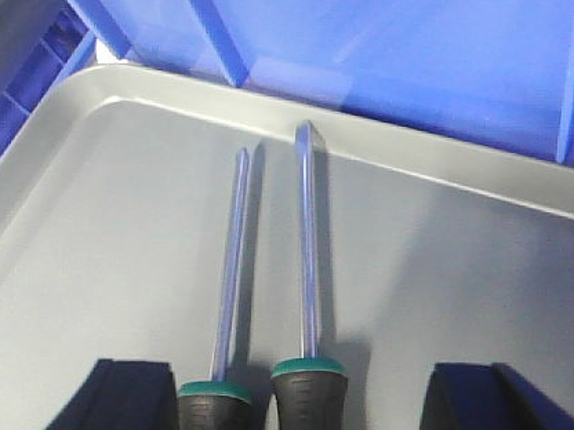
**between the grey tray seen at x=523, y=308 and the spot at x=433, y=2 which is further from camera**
The grey tray seen at x=523, y=308.

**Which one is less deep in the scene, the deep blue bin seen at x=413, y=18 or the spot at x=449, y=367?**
The spot at x=449, y=367.

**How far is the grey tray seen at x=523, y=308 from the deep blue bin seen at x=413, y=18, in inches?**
4.0 in.

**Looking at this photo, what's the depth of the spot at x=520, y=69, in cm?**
20.4 cm.

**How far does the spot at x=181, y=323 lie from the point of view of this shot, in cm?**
26.2 cm.

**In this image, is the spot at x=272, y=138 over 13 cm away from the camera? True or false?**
True.

